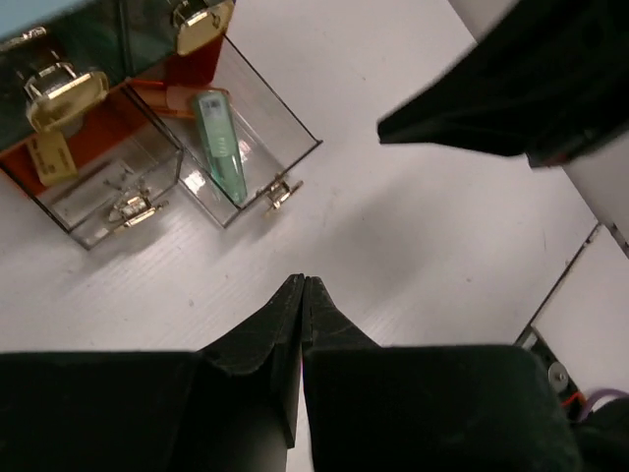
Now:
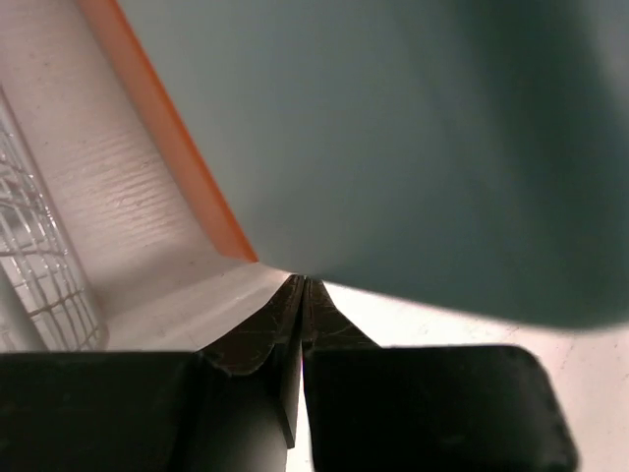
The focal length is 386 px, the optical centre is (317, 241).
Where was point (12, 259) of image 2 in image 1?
out of view
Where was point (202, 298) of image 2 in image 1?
[29, 228]
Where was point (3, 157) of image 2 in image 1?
out of view
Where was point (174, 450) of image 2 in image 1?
on the gripper
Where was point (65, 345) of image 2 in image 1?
out of view
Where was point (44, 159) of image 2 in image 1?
out of view
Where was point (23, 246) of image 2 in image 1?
out of view
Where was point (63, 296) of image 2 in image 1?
out of view
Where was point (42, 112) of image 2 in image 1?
out of view
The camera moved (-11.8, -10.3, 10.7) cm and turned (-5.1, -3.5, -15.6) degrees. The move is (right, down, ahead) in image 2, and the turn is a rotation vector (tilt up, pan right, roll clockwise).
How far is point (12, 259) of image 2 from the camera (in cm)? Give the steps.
Same point in image 1: out of view, so can't triangulate
Estimated depth ≈ 13.0 cm
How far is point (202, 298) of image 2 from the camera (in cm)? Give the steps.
Same point in image 1: (29, 228)
Lens distortion: small
With the camera's turn undone = (29, 228) rotated by (5.1, 3.5, 15.6) degrees = (78, 123)
Disparity in y = 123 - 298 = -175 px
Pixels from centre = 123 - 241 = -118 px
Depth = (focal length · move down - pixels from centre · move ahead) / disparity = (386 · (-10.3) - (-118) · 10.7) / (-175) = (-3975.8 - (-1262.6)) / (-175) = -2713.2 / (-175) = 15.5 cm
